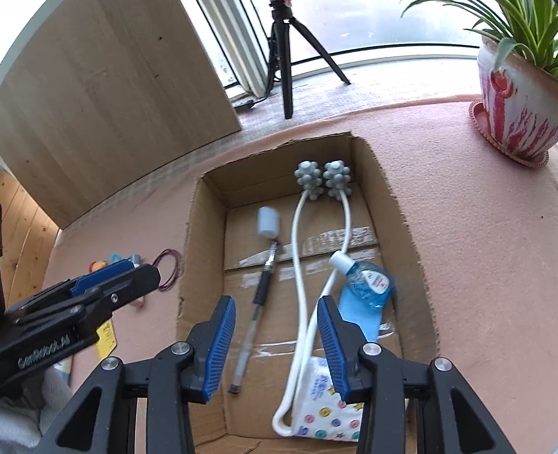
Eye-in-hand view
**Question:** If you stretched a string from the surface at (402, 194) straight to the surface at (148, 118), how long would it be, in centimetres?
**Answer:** 39.2 centimetres

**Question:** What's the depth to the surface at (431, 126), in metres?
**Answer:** 0.271 metres

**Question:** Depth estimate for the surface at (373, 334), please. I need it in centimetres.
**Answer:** 16.4 centimetres

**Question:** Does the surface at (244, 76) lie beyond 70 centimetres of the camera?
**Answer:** no

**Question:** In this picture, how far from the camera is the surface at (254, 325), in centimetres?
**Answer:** 20.5 centimetres

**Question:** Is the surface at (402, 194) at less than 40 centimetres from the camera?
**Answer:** yes

